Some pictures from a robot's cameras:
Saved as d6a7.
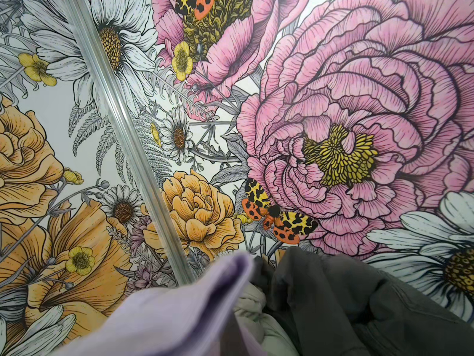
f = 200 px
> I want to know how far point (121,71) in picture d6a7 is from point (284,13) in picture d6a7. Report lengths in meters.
~0.417 meters.
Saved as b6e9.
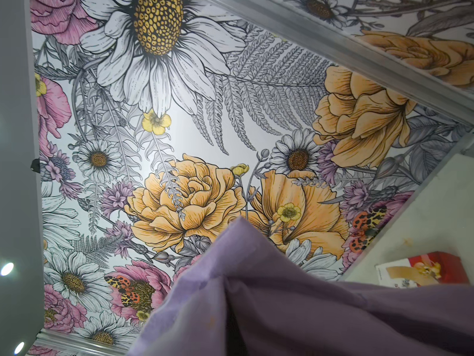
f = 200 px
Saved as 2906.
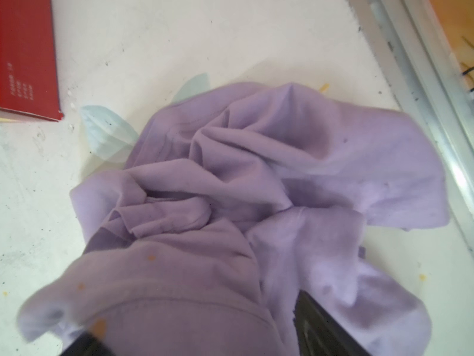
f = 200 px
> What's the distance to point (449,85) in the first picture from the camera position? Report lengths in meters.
~0.254 meters.
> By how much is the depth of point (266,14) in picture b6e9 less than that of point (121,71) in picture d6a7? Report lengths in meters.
0.112 meters.
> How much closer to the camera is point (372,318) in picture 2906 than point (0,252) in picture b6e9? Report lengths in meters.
1.337 meters.
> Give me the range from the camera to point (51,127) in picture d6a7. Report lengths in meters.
~0.406 meters.
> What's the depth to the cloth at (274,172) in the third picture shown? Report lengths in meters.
~0.119 meters.
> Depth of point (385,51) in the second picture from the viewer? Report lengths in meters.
~0.399 meters.
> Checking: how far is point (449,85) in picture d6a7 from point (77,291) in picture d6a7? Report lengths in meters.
~0.697 meters.
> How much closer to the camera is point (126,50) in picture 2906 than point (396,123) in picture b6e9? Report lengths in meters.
0.353 meters.
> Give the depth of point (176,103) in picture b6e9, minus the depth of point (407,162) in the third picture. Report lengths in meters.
0.338 meters.
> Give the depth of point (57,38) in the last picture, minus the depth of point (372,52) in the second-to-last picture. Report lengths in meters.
-0.268 meters.
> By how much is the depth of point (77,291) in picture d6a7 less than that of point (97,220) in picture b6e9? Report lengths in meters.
0.156 meters.
